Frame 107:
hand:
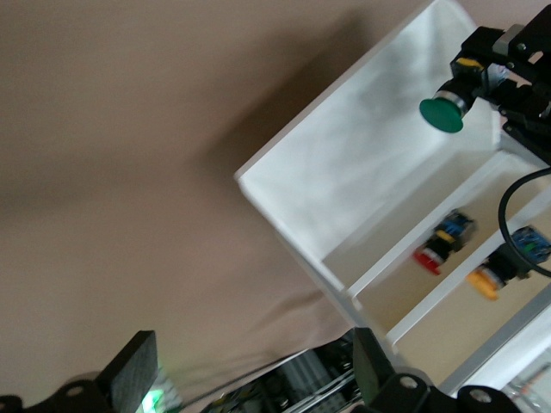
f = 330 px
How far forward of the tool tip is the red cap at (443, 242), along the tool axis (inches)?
8.9
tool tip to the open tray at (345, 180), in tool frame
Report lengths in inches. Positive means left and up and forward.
(-3.5, 3.0, 9.4)
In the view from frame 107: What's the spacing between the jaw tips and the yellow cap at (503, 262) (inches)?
11.6
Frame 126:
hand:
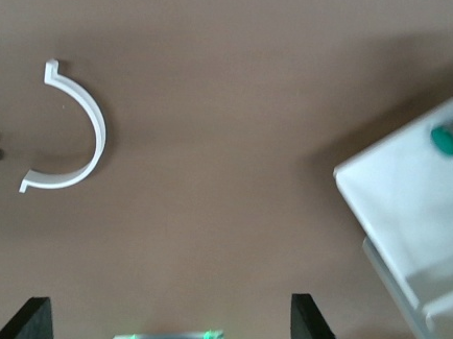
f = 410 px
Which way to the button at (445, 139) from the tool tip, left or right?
right
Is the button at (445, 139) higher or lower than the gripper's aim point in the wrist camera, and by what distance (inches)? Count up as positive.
2.0
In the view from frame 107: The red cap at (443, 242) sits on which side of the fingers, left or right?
right
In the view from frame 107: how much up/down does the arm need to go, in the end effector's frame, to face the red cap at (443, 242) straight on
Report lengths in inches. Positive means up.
0.2
